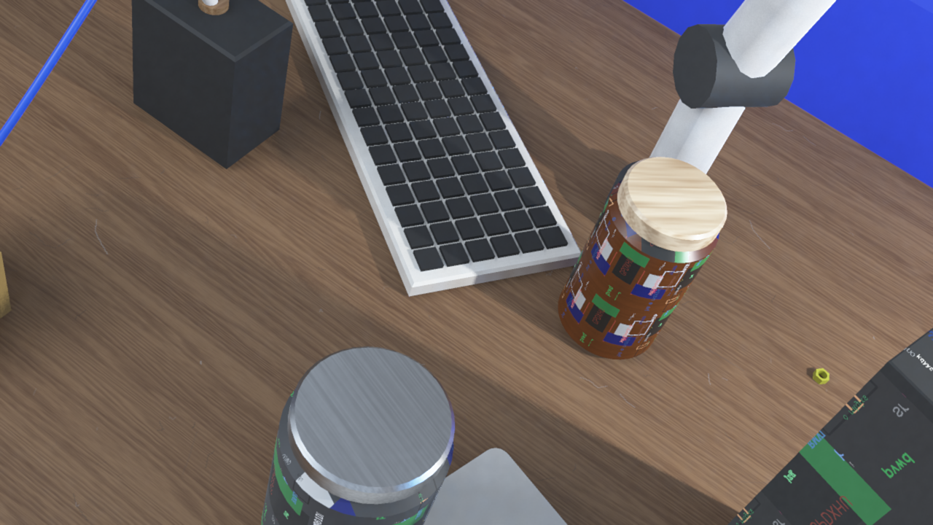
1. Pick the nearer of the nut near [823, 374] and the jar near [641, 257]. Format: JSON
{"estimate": "jar"}
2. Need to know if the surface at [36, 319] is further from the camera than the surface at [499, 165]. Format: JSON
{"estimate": false}
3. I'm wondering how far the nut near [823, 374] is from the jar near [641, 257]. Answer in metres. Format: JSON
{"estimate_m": 0.204}
